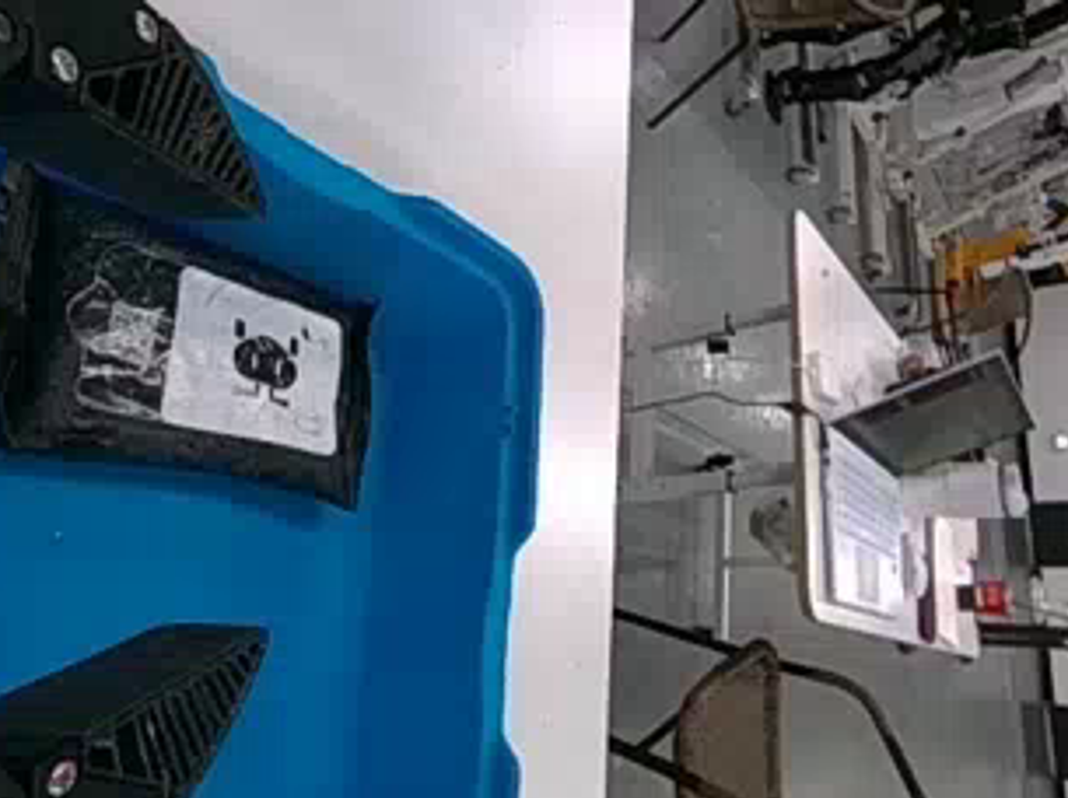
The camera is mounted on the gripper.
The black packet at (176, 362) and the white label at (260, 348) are 3.2 centimetres apart.
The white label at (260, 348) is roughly 6.2 centimetres across.
